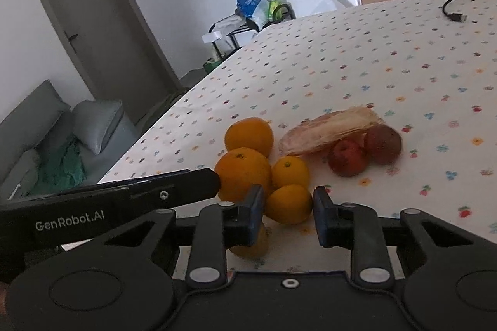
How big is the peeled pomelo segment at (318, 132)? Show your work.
Actual size ≈ 7.0 cm
Endpoints: (278, 148), (375, 112)
Size in pixels = √((375 − 278)² + (148 − 112)²) = 103 px
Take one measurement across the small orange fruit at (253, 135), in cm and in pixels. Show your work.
Actual size ≈ 3.7 cm
Endpoints: (226, 131), (273, 139)
Size in pixels = √((273 − 226)² + (139 − 131)²) = 48 px
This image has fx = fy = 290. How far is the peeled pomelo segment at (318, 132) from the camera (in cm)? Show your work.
Distance = focal length × actual size / size in pixels = 290 × 7.0 / 103 = 19.7 cm
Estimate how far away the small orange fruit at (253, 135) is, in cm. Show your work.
Distance = focal length × actual size / size in pixels = 290 × 3.7 / 48 = 22.4 cm
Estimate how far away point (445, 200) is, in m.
0.140
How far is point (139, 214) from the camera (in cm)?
11.7
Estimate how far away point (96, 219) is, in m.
0.100
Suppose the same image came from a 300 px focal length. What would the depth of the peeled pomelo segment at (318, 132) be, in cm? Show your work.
Distance = focal length × actual size / size in pixels = 300 × 7.0 / 103 = 20.4 cm
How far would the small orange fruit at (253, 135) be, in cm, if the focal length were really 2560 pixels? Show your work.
Distance = focal length × actual size / size in pixels = 2560 × 3.7 / 48 = 197.3 cm
